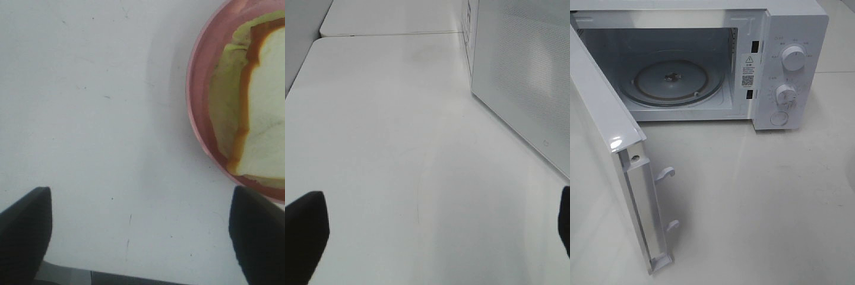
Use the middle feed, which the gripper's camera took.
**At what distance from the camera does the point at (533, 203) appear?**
15.5 inches.

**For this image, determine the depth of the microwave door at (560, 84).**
13.7 inches.

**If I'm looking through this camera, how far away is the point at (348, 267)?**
14.0 inches.

